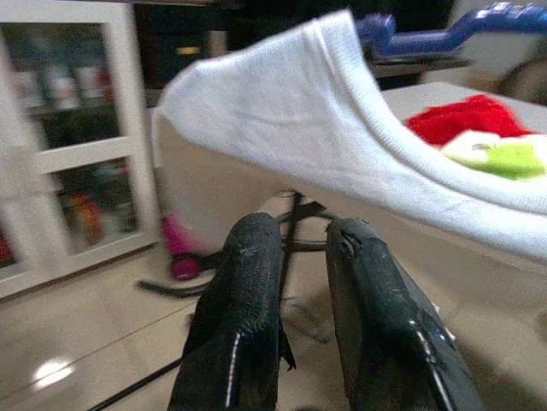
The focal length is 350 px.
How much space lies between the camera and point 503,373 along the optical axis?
2.974 ft

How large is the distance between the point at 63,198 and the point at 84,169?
102 millimetres

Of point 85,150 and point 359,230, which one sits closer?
point 359,230

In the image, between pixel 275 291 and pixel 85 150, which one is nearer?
pixel 275 291

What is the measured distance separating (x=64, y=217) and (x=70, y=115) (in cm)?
30.1

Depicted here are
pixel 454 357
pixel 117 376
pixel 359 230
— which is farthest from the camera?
pixel 117 376

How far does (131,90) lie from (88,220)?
1.376 feet

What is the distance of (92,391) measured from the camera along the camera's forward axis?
32.41 inches

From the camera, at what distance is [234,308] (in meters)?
0.061

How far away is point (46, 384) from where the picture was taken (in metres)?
0.836

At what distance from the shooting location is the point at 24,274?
0.977m

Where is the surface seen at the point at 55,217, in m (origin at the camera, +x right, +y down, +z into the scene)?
(-0.609, 0.028, 0.949)

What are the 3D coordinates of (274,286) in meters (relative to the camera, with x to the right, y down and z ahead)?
(-0.001, 0.016, 0.069)

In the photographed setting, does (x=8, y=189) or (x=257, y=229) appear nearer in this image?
(x=257, y=229)

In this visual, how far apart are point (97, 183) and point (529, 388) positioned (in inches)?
50.51

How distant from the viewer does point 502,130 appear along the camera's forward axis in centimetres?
52.8

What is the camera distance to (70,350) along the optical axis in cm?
90.6

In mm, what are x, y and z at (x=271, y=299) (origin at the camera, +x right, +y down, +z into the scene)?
(-1, 17, 65)

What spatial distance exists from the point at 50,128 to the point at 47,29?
231mm

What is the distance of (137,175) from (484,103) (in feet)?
2.932

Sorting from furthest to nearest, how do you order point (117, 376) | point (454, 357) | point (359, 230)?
point (117, 376)
point (359, 230)
point (454, 357)

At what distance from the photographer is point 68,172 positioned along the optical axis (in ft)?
3.121

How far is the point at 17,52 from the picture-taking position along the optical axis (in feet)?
2.613
